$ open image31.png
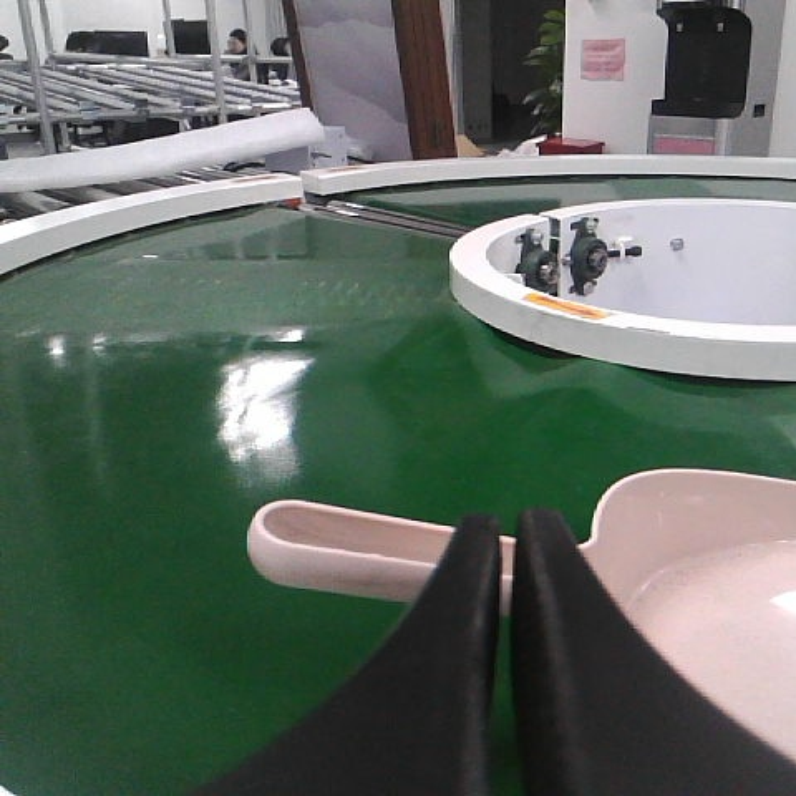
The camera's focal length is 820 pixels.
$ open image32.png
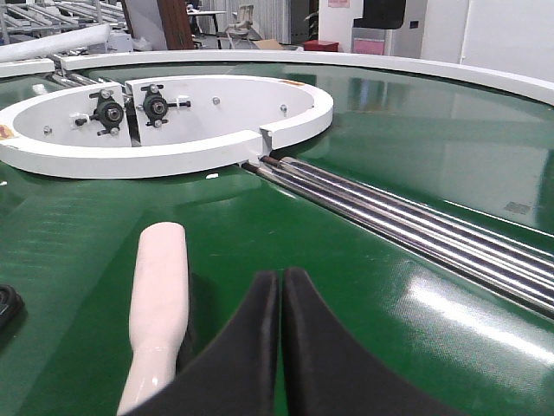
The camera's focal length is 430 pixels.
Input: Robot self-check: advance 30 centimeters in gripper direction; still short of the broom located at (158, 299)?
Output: No.
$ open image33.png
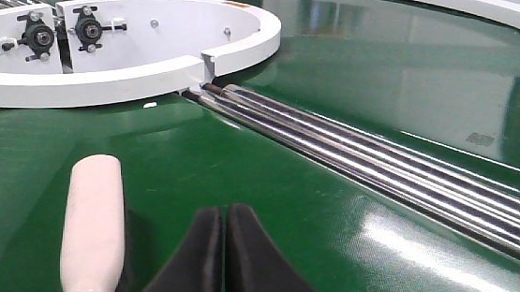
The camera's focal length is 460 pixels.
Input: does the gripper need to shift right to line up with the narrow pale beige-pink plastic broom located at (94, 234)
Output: No.
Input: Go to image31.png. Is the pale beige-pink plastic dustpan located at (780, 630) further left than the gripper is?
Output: No.
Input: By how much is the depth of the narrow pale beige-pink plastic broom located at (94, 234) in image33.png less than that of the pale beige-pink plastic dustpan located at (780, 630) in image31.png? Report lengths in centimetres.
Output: 8.2 centimeters.
